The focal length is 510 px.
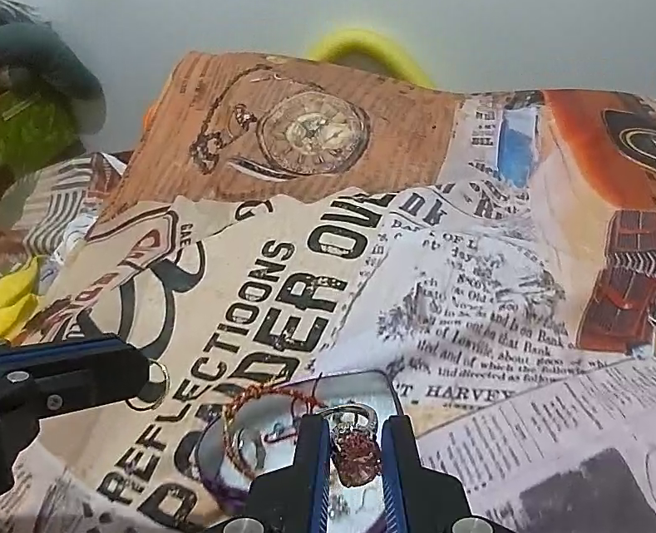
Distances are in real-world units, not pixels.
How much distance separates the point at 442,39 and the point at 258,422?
1277 mm

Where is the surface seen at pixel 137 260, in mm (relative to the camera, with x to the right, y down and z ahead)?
(-178, -7, 459)

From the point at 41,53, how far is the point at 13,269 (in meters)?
0.90

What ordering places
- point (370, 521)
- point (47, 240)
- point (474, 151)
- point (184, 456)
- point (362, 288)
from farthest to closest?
point (47, 240) → point (474, 151) → point (362, 288) → point (184, 456) → point (370, 521)

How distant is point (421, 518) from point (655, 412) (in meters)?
0.21

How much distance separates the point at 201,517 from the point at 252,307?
146 mm

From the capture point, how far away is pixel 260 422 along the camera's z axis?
0.781 feet

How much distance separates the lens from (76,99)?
1593mm

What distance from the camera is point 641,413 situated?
221 mm

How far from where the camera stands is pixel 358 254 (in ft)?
1.16

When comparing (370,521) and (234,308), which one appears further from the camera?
(234,308)

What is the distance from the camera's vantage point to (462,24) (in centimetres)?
121.9

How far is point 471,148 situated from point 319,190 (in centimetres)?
23.7

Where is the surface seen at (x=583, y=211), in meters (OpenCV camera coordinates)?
(0.252, -0.058, 0.464)

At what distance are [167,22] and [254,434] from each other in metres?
1.51

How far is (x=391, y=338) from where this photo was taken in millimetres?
290

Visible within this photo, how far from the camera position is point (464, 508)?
8.4 cm

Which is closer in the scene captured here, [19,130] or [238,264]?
[238,264]

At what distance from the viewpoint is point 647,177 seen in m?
0.49

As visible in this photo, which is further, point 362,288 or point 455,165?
point 455,165

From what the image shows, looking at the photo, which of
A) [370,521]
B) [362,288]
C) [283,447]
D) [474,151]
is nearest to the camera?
[370,521]

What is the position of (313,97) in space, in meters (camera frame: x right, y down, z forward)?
(-0.019, -0.211, 0.618)

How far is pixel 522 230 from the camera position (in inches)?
16.31
